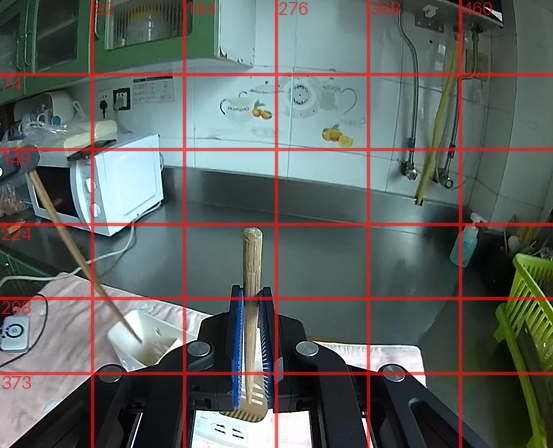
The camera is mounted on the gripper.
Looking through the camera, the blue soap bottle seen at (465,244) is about 70.5 centimetres away.
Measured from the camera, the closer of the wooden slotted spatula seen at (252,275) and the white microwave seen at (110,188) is the wooden slotted spatula.
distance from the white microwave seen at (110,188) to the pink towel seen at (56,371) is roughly 51.4 centimetres
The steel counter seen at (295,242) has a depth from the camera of 79.6 centimetres.
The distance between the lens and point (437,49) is 64.3 centimetres.
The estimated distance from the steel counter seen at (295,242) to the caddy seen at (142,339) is 54.1 centimetres.
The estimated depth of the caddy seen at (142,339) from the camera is 31.1 centimetres.
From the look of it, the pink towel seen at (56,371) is 31.2 centimetres from the camera.
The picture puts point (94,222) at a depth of 69.6 centimetres.
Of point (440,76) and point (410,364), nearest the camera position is point (410,364).
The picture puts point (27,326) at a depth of 35.6 centimetres.
